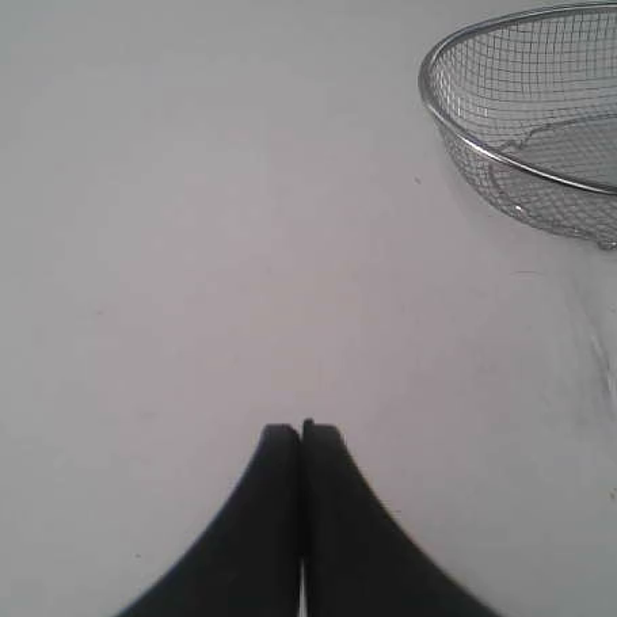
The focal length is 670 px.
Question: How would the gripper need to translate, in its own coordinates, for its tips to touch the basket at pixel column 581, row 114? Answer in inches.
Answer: 7.4 inches right; 1.1 inches up; 14.0 inches forward

